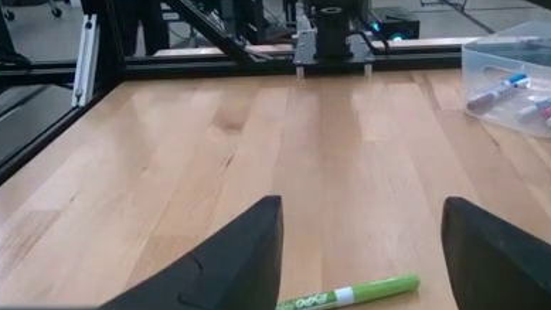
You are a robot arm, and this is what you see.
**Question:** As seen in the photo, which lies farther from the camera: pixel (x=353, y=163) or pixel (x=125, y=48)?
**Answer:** pixel (x=125, y=48)

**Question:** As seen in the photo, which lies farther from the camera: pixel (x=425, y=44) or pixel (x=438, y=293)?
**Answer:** pixel (x=425, y=44)

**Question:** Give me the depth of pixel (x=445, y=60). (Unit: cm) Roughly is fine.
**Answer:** 73

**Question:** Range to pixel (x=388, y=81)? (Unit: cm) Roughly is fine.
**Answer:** 70

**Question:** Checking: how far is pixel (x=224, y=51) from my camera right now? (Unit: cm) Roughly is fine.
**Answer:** 78

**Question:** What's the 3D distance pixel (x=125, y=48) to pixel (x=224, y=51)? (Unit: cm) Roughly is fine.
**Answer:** 17

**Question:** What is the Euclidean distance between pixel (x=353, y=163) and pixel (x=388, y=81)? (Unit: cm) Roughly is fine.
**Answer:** 27

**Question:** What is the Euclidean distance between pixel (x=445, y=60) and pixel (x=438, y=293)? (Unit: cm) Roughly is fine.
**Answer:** 52

